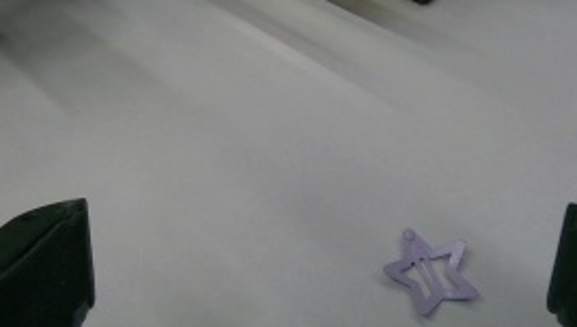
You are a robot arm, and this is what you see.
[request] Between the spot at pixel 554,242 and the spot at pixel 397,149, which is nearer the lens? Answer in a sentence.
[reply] Between the spot at pixel 554,242 and the spot at pixel 397,149, the nearer to the camera turns out to be the spot at pixel 554,242.
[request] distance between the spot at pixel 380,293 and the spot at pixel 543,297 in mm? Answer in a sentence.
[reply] A straight line from the spot at pixel 380,293 to the spot at pixel 543,297 would be 49 mm long.
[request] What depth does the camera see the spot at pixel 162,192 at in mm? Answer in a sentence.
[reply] The camera's distance to the spot at pixel 162,192 comes out to 180 mm.
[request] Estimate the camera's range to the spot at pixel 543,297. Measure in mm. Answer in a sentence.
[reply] The spot at pixel 543,297 appears at a camera distance of 144 mm.
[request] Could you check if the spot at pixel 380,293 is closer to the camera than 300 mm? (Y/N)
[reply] Y
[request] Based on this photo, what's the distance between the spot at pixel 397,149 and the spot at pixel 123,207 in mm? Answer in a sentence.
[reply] The Euclidean distance from the spot at pixel 397,149 to the spot at pixel 123,207 measures 108 mm.
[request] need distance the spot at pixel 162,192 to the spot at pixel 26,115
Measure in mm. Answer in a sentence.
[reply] The Euclidean distance from the spot at pixel 162,192 to the spot at pixel 26,115 measures 87 mm.
